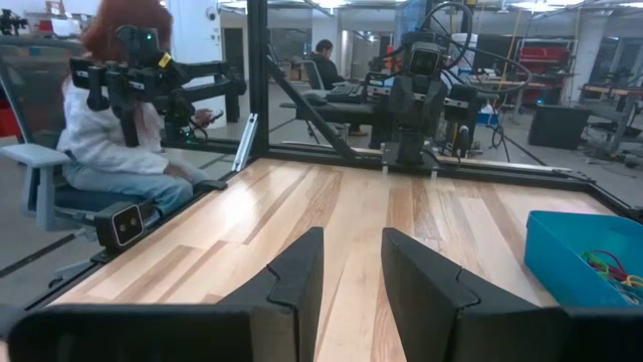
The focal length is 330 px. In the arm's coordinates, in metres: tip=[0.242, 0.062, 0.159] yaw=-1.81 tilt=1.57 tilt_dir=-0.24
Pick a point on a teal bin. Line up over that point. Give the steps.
Teal bin: pixel (561, 278)
Spot straight below the gripper: below the picture
Offset right in the picture ≈ 0.260 m
Offset up in the picture ≈ 0.195 m
Picture right, in the arm's axes = (cos(yaw), sin(yaw)) = (cos(-1.81), sin(-1.81)) = (-0.237, -0.972)
Picture up, in the arm's axes = (-sin(yaw), cos(yaw)) = (0.972, -0.237)
Move = offset right * picture right + offset up * picture up = 0.260 * (-0.237, -0.972) + 0.195 * (0.972, -0.237) = (0.128, -0.299) m
Goal = tip + move = (0.242, 0.062) + (0.128, -0.299) = (0.370, -0.237) m
Distance to move = sqrt(0.128^2 + (-0.299)^2) = 0.325 m
Lined up already (within 0.02 m)? 0.325 >= 0.02, so no
